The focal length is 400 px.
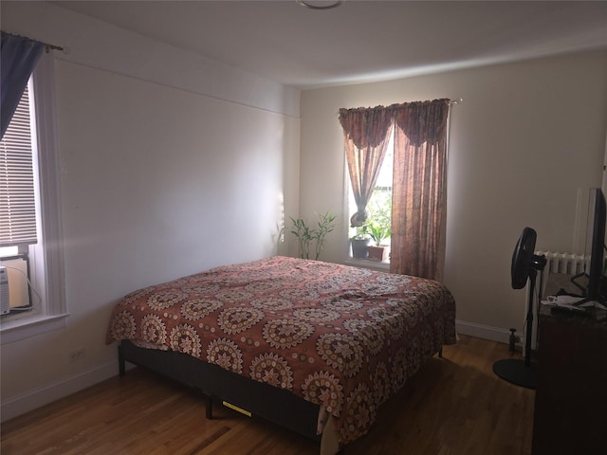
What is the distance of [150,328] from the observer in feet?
9.18

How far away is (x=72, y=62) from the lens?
8.91ft

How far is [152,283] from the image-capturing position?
133 inches

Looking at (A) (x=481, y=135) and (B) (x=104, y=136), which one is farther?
(A) (x=481, y=135)

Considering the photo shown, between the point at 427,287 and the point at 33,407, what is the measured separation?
9.43 feet

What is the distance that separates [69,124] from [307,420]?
2.43 meters

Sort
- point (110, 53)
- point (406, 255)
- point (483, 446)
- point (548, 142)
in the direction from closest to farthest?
point (483, 446), point (110, 53), point (548, 142), point (406, 255)

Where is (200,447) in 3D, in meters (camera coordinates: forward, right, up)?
(2.29, -0.58, -1.25)

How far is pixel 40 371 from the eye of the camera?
2.66 metres

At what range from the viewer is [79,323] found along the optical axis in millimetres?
2877

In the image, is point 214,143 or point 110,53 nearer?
point 110,53

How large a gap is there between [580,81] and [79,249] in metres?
4.15

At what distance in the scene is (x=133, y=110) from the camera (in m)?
3.13

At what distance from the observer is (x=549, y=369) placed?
190cm

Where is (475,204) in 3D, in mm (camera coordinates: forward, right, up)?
(3885, 1659, 224)

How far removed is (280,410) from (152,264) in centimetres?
175

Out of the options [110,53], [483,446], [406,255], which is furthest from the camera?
[406,255]

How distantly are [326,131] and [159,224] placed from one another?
2.29 m

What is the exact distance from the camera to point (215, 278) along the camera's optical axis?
136 inches

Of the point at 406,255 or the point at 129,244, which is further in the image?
the point at 406,255

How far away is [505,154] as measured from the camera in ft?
12.1

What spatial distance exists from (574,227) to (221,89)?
3.40 meters

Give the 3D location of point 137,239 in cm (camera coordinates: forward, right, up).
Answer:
(324, -133, -10)
